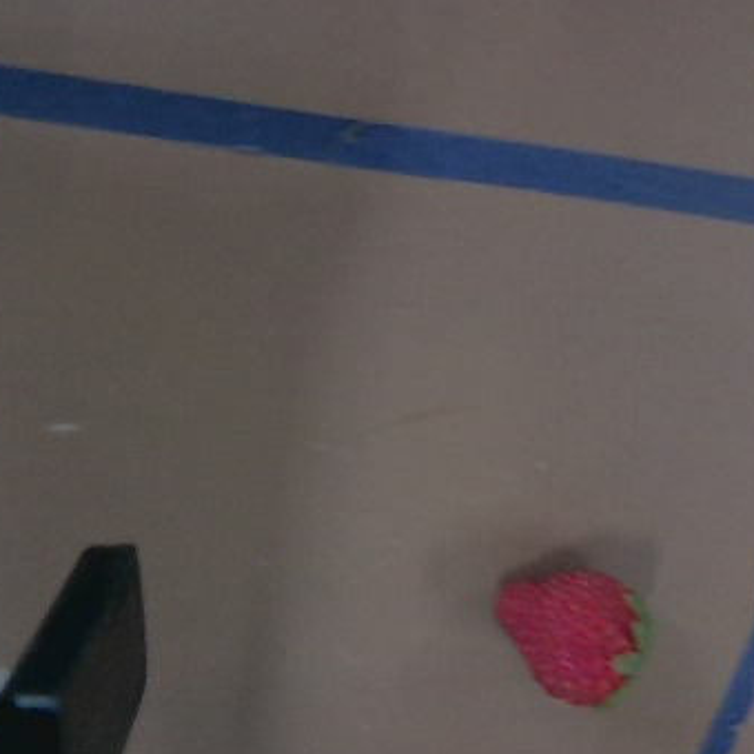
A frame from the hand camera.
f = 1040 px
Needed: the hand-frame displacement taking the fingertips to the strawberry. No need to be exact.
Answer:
right 4 cm / down 6 cm / forward 9 cm
